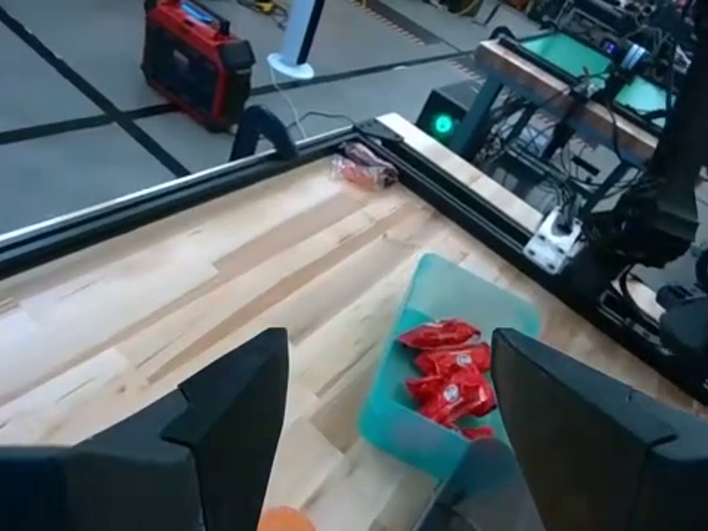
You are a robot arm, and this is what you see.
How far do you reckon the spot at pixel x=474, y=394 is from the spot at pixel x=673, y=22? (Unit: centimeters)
148.8cm

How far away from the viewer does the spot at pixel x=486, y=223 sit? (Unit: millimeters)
647mm

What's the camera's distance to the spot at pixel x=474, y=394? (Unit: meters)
0.392m

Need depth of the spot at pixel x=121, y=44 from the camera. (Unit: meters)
2.442m

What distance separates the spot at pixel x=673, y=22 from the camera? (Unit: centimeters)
135.3cm

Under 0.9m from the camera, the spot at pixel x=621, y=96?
no

